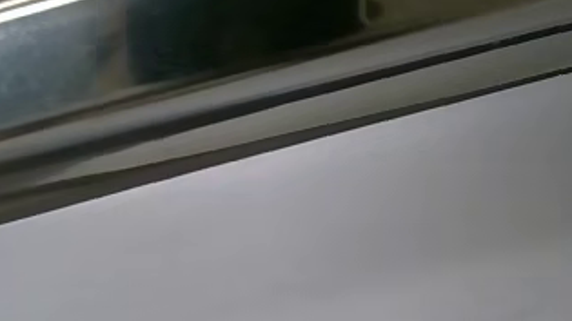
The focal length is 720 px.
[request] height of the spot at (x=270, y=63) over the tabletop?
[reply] It's 2.8 cm up.
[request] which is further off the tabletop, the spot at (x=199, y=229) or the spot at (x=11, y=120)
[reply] It's the spot at (x=11, y=120).
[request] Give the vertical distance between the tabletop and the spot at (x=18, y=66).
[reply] It's 3.0 cm up.
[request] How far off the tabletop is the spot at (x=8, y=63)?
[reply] It's 3.0 cm up.
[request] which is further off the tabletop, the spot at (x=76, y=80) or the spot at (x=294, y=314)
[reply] It's the spot at (x=76, y=80).
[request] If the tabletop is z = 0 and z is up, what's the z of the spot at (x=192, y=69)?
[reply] It's 2.9 cm up.
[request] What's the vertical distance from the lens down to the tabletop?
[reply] The camera is at 9.7 cm.
